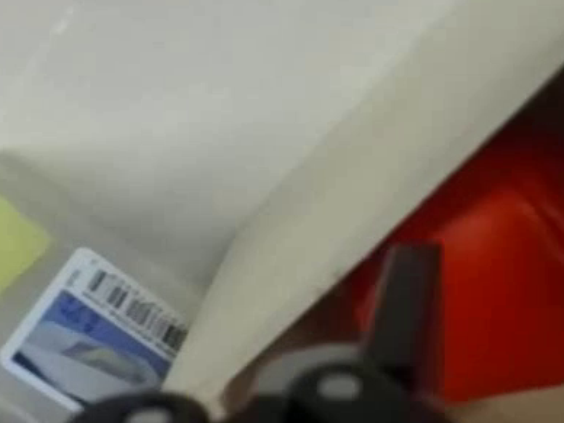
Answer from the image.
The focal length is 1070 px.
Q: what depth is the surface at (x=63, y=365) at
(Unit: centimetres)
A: 21.8 cm
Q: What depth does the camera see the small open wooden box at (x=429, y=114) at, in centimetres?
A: 18.2 cm
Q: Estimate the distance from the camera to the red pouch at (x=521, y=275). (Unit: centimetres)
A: 18.7 cm
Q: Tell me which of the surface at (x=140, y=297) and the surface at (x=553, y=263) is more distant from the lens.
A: the surface at (x=140, y=297)
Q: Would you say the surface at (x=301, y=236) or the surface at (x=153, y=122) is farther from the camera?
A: the surface at (x=153, y=122)
